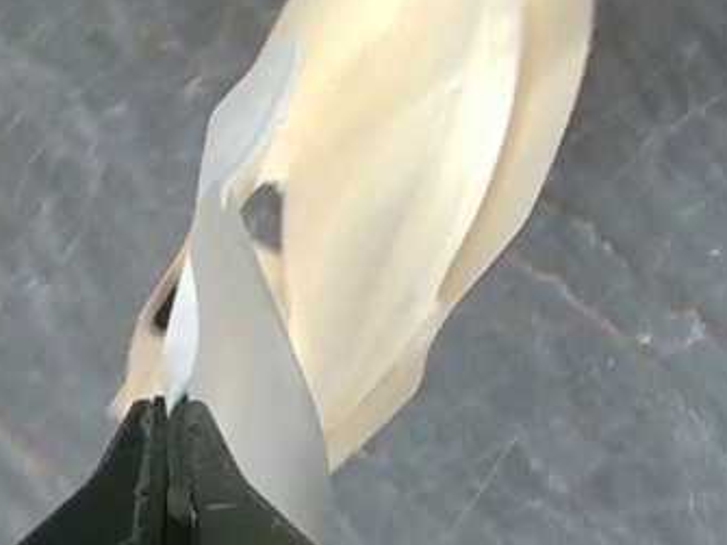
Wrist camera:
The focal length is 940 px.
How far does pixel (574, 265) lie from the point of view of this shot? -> About 32.0cm
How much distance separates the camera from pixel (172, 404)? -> About 13.6cm
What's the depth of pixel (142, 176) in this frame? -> About 37.7cm
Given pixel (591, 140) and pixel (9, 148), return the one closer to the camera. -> Pixel (591, 140)
